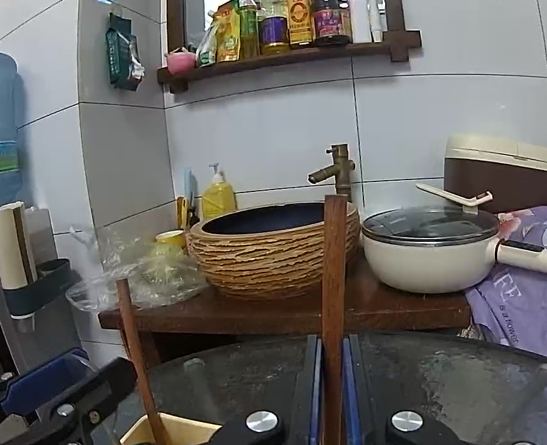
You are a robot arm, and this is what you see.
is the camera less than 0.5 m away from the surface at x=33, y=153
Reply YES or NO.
NO.
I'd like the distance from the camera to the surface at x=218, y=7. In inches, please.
~39.3 in.
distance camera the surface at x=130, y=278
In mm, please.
~837 mm.
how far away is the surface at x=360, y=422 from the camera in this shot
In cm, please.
~7.5 cm.
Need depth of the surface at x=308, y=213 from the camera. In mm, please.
~1000 mm.
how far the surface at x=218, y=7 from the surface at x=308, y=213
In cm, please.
~66.5 cm.
